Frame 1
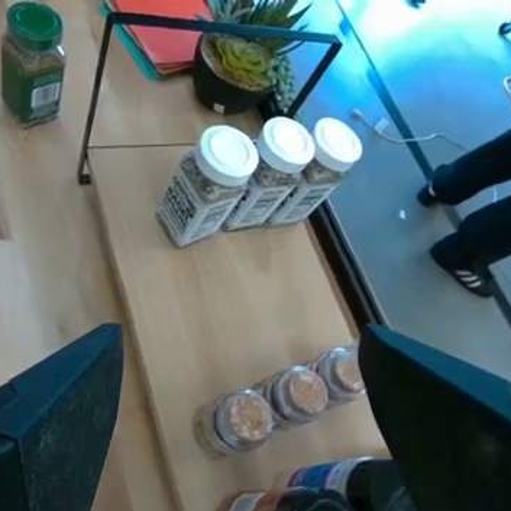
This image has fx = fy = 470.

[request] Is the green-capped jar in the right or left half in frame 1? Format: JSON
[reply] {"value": "left"}
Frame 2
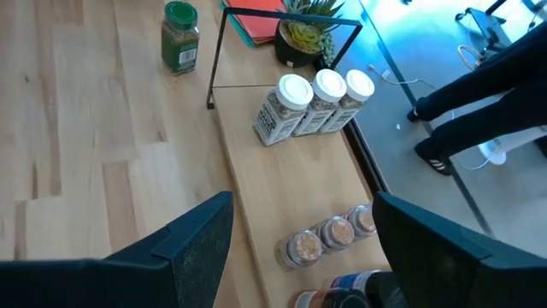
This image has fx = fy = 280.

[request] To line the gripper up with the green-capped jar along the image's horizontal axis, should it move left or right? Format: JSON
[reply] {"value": "left"}
